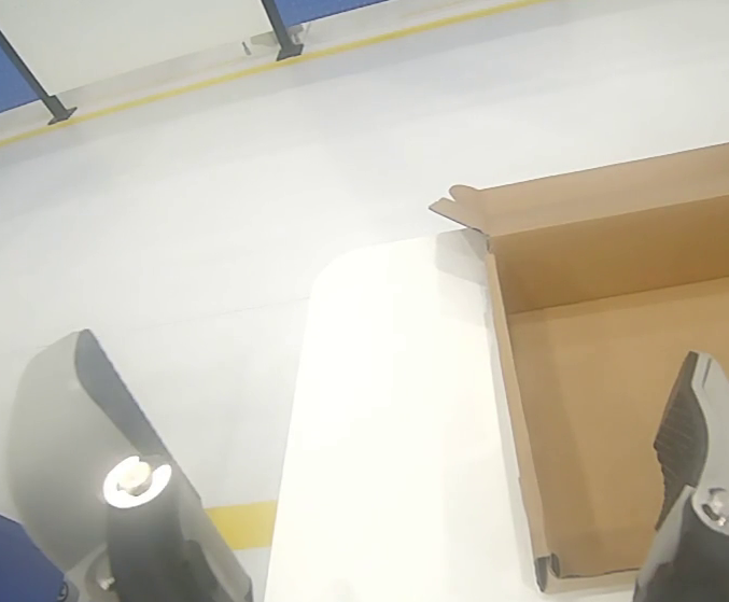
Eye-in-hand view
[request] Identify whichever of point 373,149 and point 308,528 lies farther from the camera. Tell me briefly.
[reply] point 373,149
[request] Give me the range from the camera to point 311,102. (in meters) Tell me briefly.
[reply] 2.52 metres.
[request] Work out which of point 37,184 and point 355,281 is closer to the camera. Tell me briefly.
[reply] point 355,281
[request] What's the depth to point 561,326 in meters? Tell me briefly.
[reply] Somewhere near 0.38 metres.
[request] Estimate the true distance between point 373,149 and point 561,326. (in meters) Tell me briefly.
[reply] Looks like 1.82 metres.
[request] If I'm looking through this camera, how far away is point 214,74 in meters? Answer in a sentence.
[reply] It's about 3.10 metres away.
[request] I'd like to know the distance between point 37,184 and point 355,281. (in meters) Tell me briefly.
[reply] Roughly 2.84 metres.
